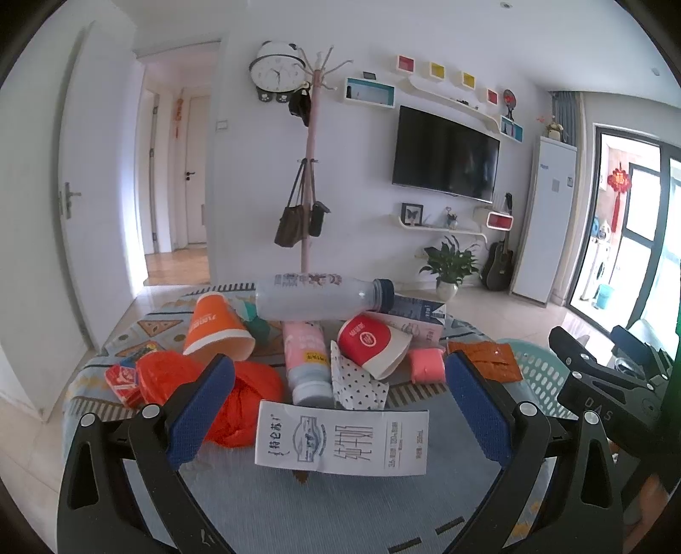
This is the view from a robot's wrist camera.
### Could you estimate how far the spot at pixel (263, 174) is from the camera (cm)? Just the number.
161

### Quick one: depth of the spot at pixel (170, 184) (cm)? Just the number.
257

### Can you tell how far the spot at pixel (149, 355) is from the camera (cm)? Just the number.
20

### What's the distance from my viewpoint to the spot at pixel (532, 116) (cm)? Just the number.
183

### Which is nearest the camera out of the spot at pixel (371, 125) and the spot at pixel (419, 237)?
spot at pixel (371, 125)

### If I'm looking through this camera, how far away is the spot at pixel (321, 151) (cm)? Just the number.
164

